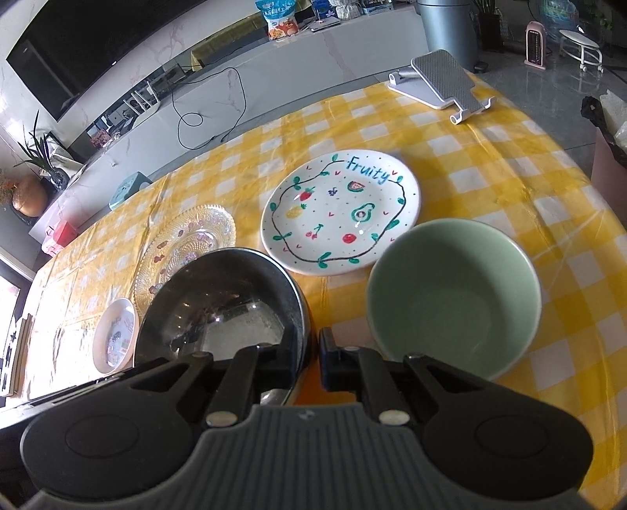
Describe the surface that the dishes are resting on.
A table with a yellow and white checked cloth

From where the camera stands, is the green bowl seen at (451, 302) or the grey tablet stand seen at (443, 81) closer?
The green bowl.

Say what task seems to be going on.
The gripper seems to be handling or arranging bowls and plates on a table.

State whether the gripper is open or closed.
Slightly open

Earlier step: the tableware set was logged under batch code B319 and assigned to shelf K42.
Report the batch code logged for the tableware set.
B319

